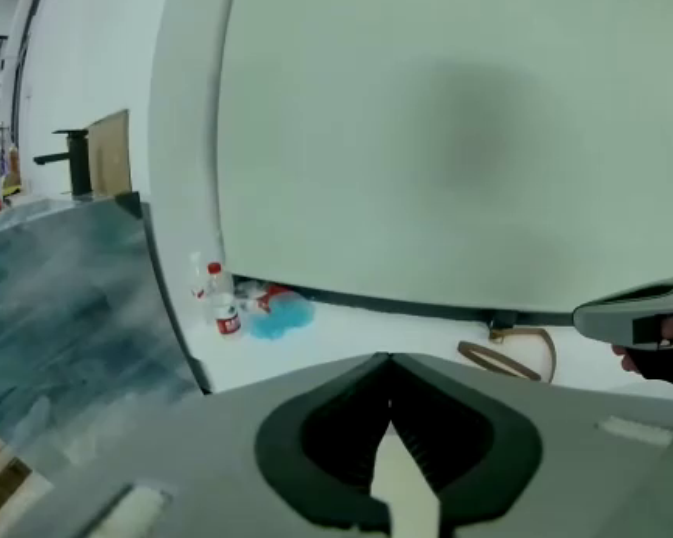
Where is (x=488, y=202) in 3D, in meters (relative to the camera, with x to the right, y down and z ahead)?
(0.349, -0.150, 0.454)

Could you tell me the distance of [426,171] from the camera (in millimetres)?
473

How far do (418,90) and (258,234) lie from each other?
56.5 cm

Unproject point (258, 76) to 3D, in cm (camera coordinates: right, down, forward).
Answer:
(-22.4, -48.5, 49.5)

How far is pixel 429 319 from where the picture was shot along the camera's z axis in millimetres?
716

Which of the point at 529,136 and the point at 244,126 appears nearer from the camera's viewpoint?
the point at 529,136

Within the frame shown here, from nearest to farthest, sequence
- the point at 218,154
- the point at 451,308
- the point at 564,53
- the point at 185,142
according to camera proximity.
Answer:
the point at 564,53 < the point at 185,142 < the point at 218,154 < the point at 451,308

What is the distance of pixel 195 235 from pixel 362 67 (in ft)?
2.021

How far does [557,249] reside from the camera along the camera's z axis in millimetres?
435

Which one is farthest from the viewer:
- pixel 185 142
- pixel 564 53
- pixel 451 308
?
pixel 451 308

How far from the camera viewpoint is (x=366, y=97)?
1.459ft

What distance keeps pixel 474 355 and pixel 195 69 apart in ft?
3.464

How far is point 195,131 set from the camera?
0.540m

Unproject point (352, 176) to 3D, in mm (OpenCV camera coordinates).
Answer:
(33, -220, 533)

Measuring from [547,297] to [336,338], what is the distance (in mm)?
616

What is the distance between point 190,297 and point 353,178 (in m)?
0.564

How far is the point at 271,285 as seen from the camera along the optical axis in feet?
2.774

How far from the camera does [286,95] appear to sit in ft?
1.628

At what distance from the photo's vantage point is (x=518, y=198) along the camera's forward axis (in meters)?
0.424

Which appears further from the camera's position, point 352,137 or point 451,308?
point 451,308

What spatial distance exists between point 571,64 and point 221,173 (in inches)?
37.91

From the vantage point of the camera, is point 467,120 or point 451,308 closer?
point 467,120

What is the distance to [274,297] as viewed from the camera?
78.0 centimetres
